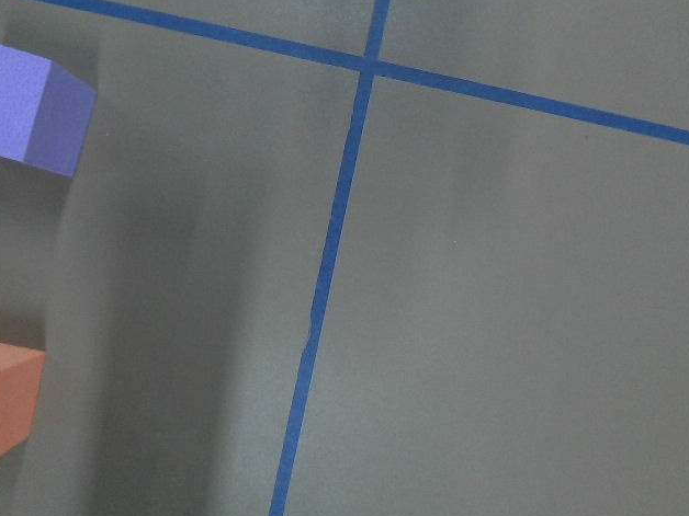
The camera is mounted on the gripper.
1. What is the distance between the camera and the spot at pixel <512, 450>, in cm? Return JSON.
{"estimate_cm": 36.8}
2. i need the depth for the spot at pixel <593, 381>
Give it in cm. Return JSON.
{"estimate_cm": 37.0}
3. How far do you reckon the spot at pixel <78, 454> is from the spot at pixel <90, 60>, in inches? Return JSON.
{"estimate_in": 10.7}
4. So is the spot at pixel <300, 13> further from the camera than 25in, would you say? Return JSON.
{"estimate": false}
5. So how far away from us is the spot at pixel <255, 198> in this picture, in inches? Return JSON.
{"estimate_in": 13.9}
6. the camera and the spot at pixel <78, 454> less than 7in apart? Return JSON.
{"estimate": false}
